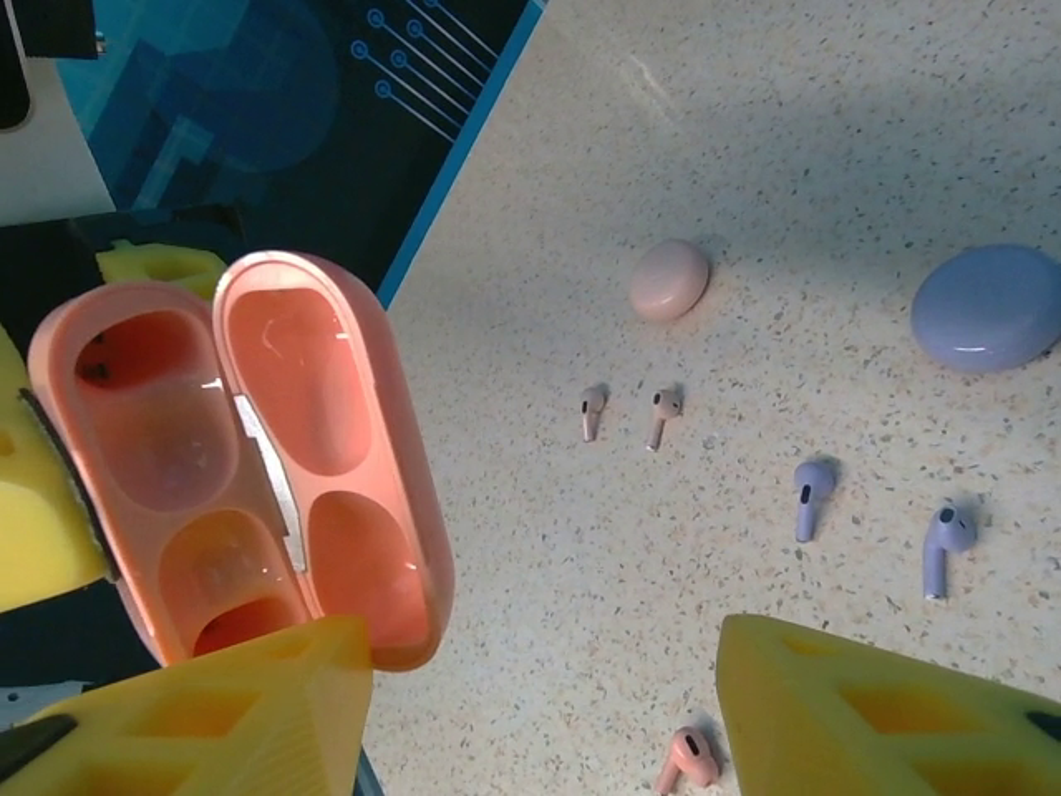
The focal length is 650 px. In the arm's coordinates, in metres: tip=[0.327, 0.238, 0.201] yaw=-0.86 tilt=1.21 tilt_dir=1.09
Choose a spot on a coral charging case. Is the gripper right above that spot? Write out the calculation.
Coral charging case: at (249, 448)
Spot straight below the gripper: (542, 645)
Gap right in the image ~ -0.019 m
Gap up in the image ~ 0.023 m
Image right, in the arm's axes = (cos(yaw), sin(yaw)) = (cos(-0.86), sin(-0.86)) = (0.652, -0.758)
Image up, in the arm's axes = (-sin(yaw), cos(yaw)) = (0.758, 0.652)
Move = gap right * image right + gap up * image up = -0.019 * (0.652, -0.758) + 0.023 * (0.758, 0.652) = (0.005, 0.029) m
Goal = tip + move = (0.327, 0.238) + (0.005, 0.029) = (0.332, 0.267) m
Length of the move = sqrt(0.005**2 + 0.029**2) = 0.029 m
Lined up (within 0.02 m)? 0.029 >= 0.02, so no
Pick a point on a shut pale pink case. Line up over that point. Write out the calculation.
Shut pale pink case: at (670, 279)
Spot straight below the gripper: (542, 645)
Gap right in the image ~ -0.062 m, after correcting for the viewing angle (in raw pixels, the point is right of the landing spot)
Gap up in the image ~ 0.234 m
Image right, in the arm's axes = (cos(yaw), sin(yaw)) = (cos(-0.86), sin(-0.86)) = (0.652, -0.758)
Image up, in the arm's axes = (-sin(yaw), cos(yaw)) = (0.758, 0.652)
Move = gap right * image right + gap up * image up = -0.062 * (0.652, -0.758) + 0.234 * (0.758, 0.652) = (0.137, 0.200) m
Goal = tip + move = (0.327, 0.238) + (0.137, 0.200) = (0.464, 0.438) m
Length of the move = sqrt(0.137**2 + 0.200**2) = 0.242 m
Lined up to begin with (within 0.02 m)? 0.242 >= 0.02, so no
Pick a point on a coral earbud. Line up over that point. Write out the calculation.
Coral earbud: at (688, 757)
Spot straight below the gripper: (542, 645)
Gap right in the image ~ -0.095 m, after correcting for the viewing angle (in raw pixels, the point is right of the landing spot)
Gap up in the image ~ 0.004 m
Image right, in the arm's axes = (cos(yaw), sin(yaw)) = (cos(-0.86), sin(-0.86)) = (0.652, -0.758)
Image up, in the arm's axes = (-sin(yaw), cos(yaw)) = (0.758, 0.652)
Move = gap right * image right + gap up * image up = -0.095 * (0.652, -0.758) + 0.004 * (0.758, 0.652) = (-0.059, 0.075) m
Goal = tip + move = (0.327, 0.238) + (-0.059, 0.075) = (0.268, 0.313) m
Length of the move = sqrt((-0.059)**2 + 0.075**2) = 0.095 m
Lined up to begin with (within 0.02 m)? 0.095 >= 0.02, so no
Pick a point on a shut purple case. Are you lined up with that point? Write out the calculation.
Shut purple case: at (987, 307)
Spot straight below the gripper: (542, 645)
Gap right in the image ~ 0.060 m
Gap up in the image ~ 0.134 m
Image right, in the arm's axes = (cos(yaw), sin(yaw)) = (cos(-0.86), sin(-0.86)) = (0.652, -0.758)
Image up, in the arm's axes = (-sin(yaw), cos(yaw)) = (0.758, 0.652)
Move = gap right * image right + gap up * image up = 0.060 * (0.652, -0.758) + 0.134 * (0.758, 0.652) = (0.141, 0.042) m
Goal = tip + move = (0.327, 0.238) + (0.141, 0.042) = (0.468, 0.280) m
Length of the move = sqrt(0.141**2 + 0.042**2) = 0.147 m
Lined up (within 0.02 m)? 0.147 >= 0.02, so no
